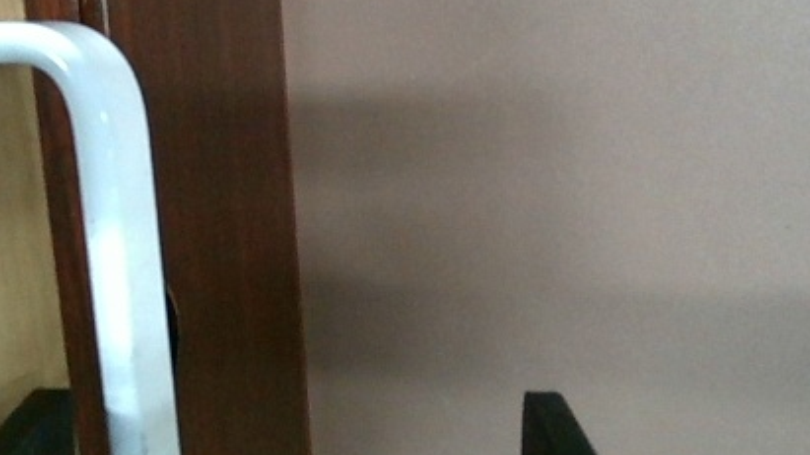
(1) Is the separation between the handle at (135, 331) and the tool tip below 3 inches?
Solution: Yes
